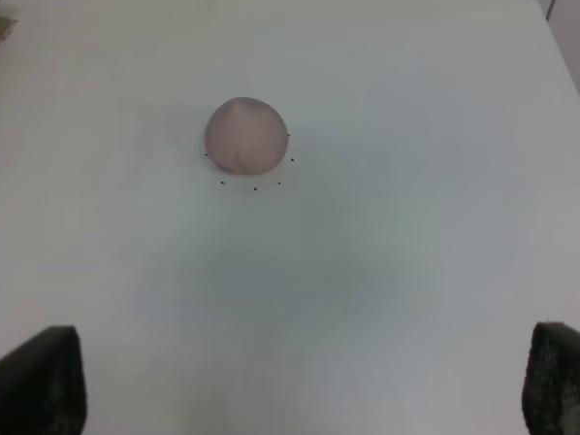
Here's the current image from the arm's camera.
Based on this photo, what's the distance between the spot at column 531, row 143 and the spot at column 340, row 427? Use cm.
around 32.1 cm
Please compute the straight-line distance between the spot at column 137, row 321 and the spot at column 417, row 255. Use cm.
around 21.2 cm
For the spot at column 491, row 156 and the spot at column 417, row 255, whose distance to the camera is larger?
the spot at column 491, row 156
Which is closer: the spot at column 340, row 427, the spot at column 531, row 143?
the spot at column 340, row 427
depth check: the spot at column 137, row 321 beyond the spot at column 301, row 121?
no
If you measured straight from the spot at column 491, row 156 to the spot at column 301, row 121 with a ruler, what would you get? Use cm.
around 17.3 cm
Please report the distance between the lens and the spot at column 157, row 120. Use cm.
around 54.6 cm
